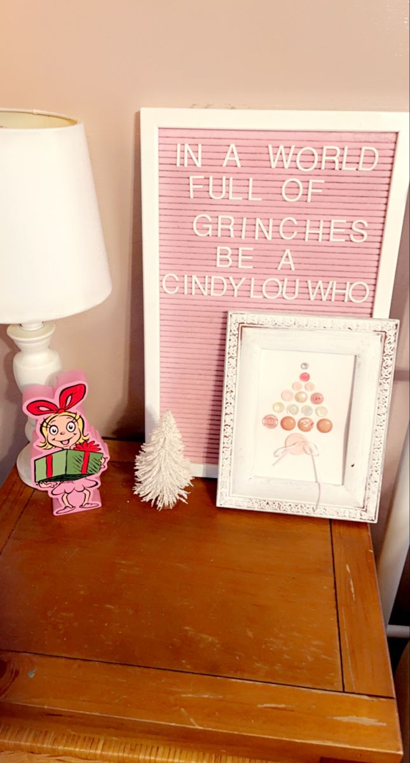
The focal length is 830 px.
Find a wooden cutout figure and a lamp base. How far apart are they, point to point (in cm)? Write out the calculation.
Wooden cutout figure: pixel (65, 445), depth ≈ 93.9 cm
Lamp base: pixel (33, 373), depth ≈ 96.6 cm
Gap across the image ≈ 9.2 cm
Depth gap = 96.6 - 93.9 = 2.7 cm
Total distance = √(gap across the image² + depth gap²) = √(9.2² + 2.7²) = 9.6 cm
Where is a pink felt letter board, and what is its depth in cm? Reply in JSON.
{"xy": [257, 236], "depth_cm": 92.9}
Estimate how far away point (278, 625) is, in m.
0.86
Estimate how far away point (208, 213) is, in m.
0.93
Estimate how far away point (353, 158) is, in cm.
88.5
